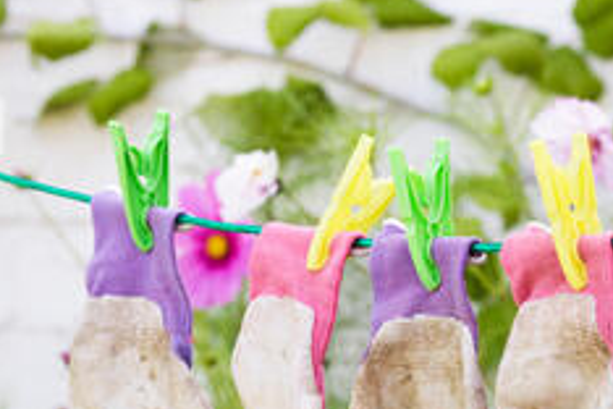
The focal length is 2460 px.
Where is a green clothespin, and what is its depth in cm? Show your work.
Location: (425, 205)
Opposite edges: (430, 289), (436, 142)
Apparent size = √((436 - 430)² + (289 - 142)²) = 147 px
Physical size ≈ 7.4 cm
Depth = focal length · physical size / apparent size = 2460 · 7.4 / 147 = 123.8 cm
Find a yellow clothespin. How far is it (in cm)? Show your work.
Location: (569, 203)
Opposite edges: (575, 135), (580, 287)
Apparent size = √((580 - 575)² + (287 - 135)²) = 152 px
Physical size ≈ 7.6 cm
Depth = focal length · physical size / apparent size = 2460 · 7.6 / 152 = 123.0 cm
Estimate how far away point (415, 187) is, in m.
1.234
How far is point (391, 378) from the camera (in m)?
1.280
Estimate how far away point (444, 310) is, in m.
1.253
